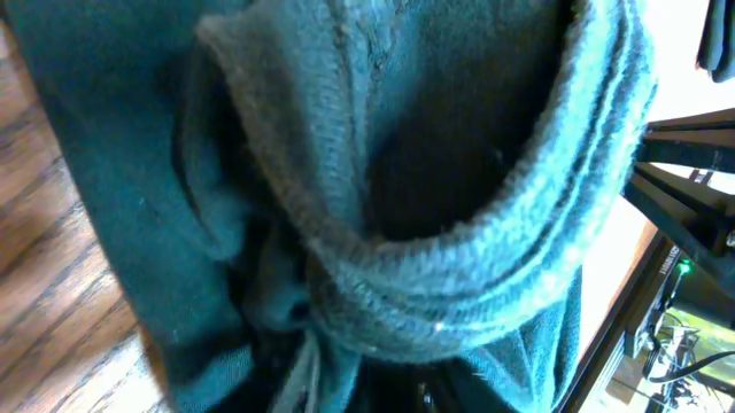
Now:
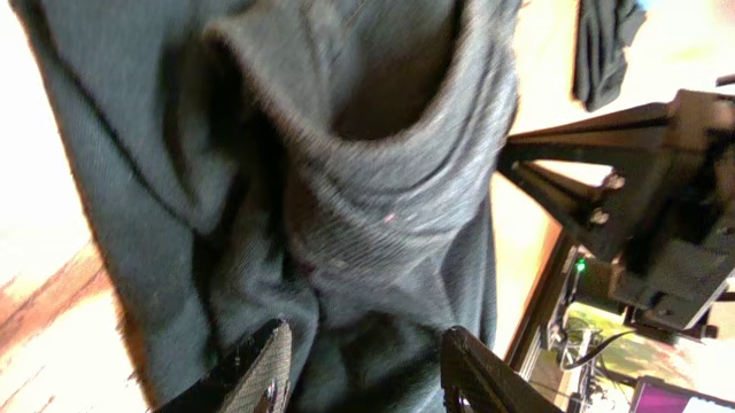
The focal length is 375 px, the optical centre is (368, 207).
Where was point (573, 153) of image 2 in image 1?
[703, 157]
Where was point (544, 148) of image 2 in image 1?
[666, 148]
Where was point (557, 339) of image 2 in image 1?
[647, 347]
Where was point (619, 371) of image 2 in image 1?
[716, 376]
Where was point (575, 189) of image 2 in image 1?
[700, 197]
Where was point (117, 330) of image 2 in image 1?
[144, 359]
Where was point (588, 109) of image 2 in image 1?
[716, 79]
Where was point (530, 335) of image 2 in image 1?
[610, 340]
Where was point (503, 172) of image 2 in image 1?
hidden
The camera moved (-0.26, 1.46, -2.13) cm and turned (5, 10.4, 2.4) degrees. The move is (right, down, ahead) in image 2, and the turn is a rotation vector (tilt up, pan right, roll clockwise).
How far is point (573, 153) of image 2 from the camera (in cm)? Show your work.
Match in image 1: (703, 157)
Lens distortion: small
With the camera's turn undone = (703, 157) rotated by (-5, -10.4, -2.4) degrees = (593, 183)
Shift in y = 183 - 153 = 30 px
Pixels from centre = 183 - 207 = -24 px
Depth = (focal length · move down - pixels from centre · move ahead) / shift = (375 · 1.46 - (-24) · (-2.13)) / 30 = (547.5 - 51.12) / 30 = 496.38 / 30 = 16.5 cm
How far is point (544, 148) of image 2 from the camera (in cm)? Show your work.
Match in image 1: (666, 148)
Lens distortion: small
With the camera's turn undone = (666, 148) rotated by (-5, -10.4, -2.4) degrees = (564, 176)
Shift in y = 176 - 148 = 28 px
Pixels from centre = 176 - 207 = -31 px
Depth = (focal length · move down - pixels from centre · move ahead) / shift = (375 · 1.46 - (-31) · (-2.13)) / 28 = (547.5 - 66.03) / 28 = 481.47 / 28 = 17.2 cm
